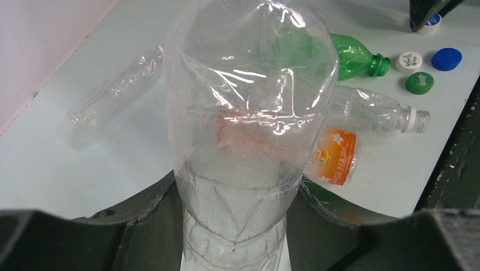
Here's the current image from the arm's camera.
Query: To bring the blue cap near (447, 57) to the middle of the view, should the viewport pan left or right?
Result: right
Query: If x increases rightward in the image, is the image x of the bottle near (364, 111) minus the image x of the blue cap near (447, 57) negative or positive?
Result: negative
Query: With a gradient filter shading the upper part of the frame, which of the bottle near (364, 111) or the blue cap near (447, 57) receives heavier shading?
Result: the blue cap
